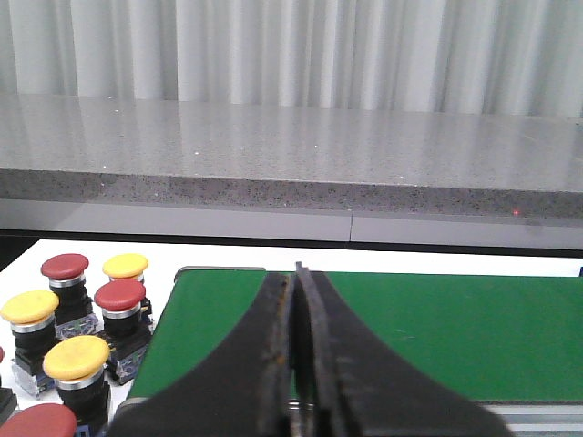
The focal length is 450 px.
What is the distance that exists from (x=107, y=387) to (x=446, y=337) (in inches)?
9.47

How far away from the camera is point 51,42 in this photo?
3.446 ft

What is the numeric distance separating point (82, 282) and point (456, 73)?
965mm

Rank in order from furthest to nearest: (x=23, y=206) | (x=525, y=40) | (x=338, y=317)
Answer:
(x=525, y=40)
(x=23, y=206)
(x=338, y=317)

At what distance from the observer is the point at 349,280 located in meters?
0.392

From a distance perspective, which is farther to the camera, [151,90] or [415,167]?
[151,90]

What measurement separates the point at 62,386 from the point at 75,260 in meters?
0.143

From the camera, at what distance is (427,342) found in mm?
318

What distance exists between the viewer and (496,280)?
400 mm

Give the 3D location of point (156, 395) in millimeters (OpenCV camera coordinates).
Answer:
(-19, 28, 63)

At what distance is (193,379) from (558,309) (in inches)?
14.80

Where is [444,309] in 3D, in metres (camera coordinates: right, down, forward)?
(0.120, 0.089, 0.356)

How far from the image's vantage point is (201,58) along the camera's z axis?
1.050 m

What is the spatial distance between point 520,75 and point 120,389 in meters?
1.105

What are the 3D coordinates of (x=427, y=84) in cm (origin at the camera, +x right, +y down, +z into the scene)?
(32.5, -27.4, 107.7)

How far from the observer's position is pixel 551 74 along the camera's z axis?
3.594ft

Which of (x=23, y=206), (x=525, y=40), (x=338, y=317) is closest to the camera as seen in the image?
(x=338, y=317)

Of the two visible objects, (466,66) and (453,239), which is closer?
(453,239)

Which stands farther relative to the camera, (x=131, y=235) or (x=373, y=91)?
(x=373, y=91)

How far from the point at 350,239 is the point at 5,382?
15.89 inches

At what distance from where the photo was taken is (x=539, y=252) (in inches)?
24.09

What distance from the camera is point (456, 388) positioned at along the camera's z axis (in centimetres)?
27.8

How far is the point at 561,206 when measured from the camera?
0.570m
